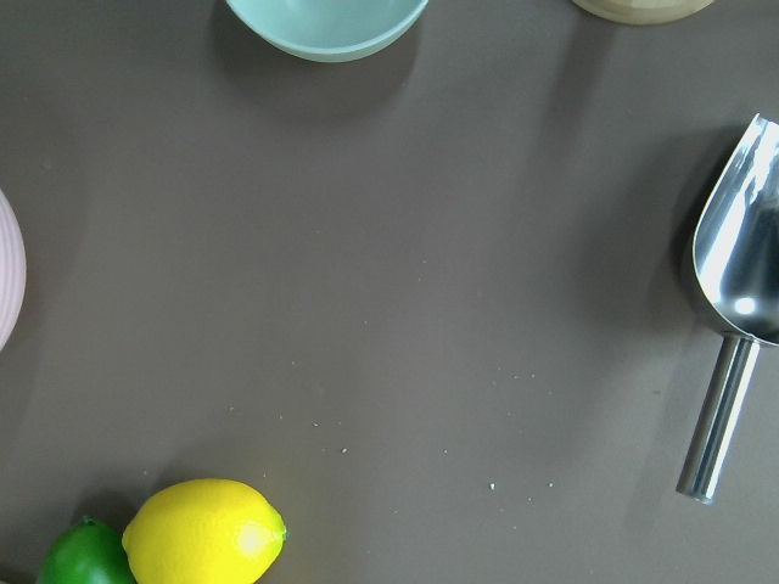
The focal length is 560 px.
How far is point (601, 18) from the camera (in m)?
0.366
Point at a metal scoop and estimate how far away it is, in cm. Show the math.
Location: (737, 231)
Edges: (725, 457), (745, 132)
Size in pixels = sqrt((745 - 725)**2 + (457 - 132)**2) = 326 px
True size ~ 19.3 cm
Distance = focal length * true size / size in pixels = 560 * 19.3 / 326 = 33.2 cm
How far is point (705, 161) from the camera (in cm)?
36.4
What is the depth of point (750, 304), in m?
0.341
